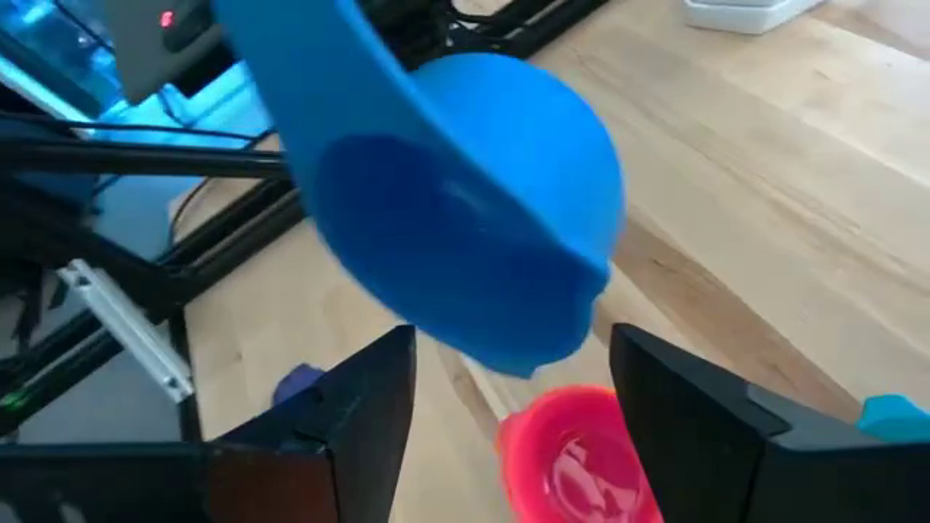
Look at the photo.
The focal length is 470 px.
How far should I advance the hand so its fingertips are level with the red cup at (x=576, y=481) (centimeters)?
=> around 11.0 centimeters
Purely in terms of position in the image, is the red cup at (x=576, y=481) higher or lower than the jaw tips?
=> lower
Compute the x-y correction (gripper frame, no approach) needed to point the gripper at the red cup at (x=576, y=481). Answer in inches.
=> right: 1.9 inches / down: 6.0 inches
